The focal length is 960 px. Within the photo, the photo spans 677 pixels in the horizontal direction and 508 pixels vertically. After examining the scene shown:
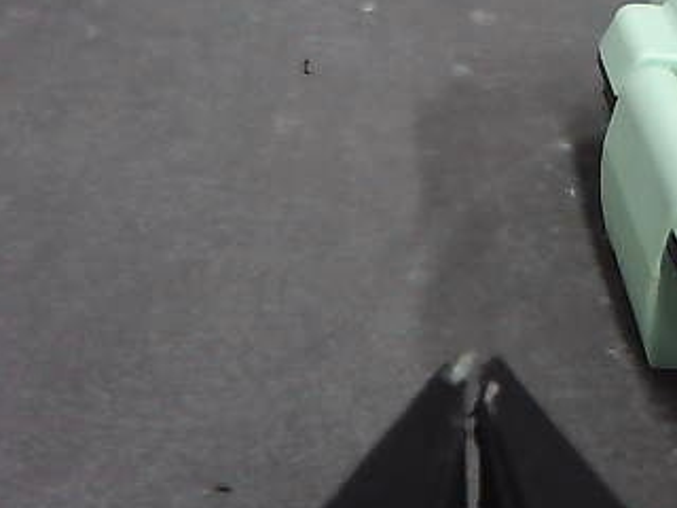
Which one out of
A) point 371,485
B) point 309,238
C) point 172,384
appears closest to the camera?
point 371,485

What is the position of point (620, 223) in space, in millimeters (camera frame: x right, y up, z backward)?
(96, 10, -321)

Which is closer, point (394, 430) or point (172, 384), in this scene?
point (394, 430)

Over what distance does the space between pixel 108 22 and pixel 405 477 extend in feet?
1.406

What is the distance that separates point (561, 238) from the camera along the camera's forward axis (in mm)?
360

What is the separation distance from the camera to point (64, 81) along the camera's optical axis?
431 mm

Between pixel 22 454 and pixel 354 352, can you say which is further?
pixel 354 352

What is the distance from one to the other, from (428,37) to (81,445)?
0.297 m

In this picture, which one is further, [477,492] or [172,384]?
[172,384]

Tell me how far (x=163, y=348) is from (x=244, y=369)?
26 millimetres

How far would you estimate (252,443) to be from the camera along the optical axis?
278 millimetres

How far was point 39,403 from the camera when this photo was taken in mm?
287

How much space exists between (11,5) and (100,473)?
0.300m

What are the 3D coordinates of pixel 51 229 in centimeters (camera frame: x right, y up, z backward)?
(-9.7, 0.9, -34.9)

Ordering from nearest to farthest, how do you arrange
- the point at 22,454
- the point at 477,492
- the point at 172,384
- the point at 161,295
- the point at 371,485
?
1. the point at 371,485
2. the point at 477,492
3. the point at 22,454
4. the point at 172,384
5. the point at 161,295

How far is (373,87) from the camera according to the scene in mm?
448

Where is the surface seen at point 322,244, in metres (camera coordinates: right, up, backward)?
(-0.006, 0.004, -0.350)

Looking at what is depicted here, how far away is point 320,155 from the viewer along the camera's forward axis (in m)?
0.397

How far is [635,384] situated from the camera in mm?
300

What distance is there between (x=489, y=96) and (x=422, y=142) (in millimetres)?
59

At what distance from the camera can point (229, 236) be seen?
1.151 feet

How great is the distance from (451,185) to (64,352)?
0.525 feet

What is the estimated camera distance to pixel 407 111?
432mm
